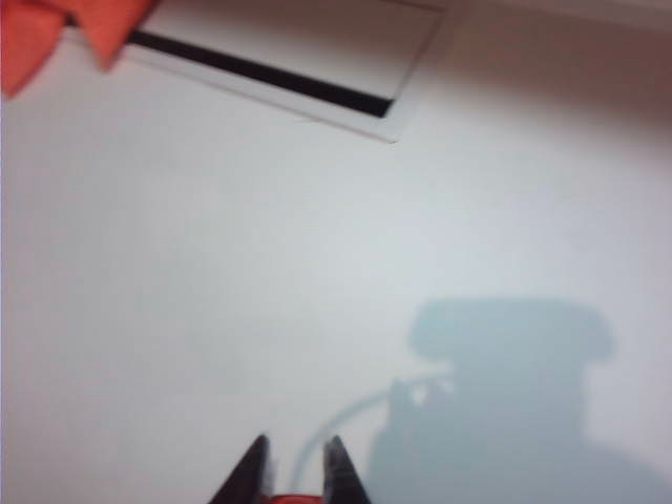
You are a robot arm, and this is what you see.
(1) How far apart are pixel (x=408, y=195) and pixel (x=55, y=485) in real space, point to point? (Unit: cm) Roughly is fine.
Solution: 24cm.
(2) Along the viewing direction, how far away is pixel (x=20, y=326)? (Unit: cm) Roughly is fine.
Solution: 29cm.
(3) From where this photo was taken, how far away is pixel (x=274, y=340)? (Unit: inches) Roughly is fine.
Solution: 10in.
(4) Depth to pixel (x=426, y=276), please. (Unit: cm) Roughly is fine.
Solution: 24cm.
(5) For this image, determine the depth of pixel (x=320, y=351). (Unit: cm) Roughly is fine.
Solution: 24cm.
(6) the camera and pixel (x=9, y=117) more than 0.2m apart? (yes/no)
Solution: Yes.
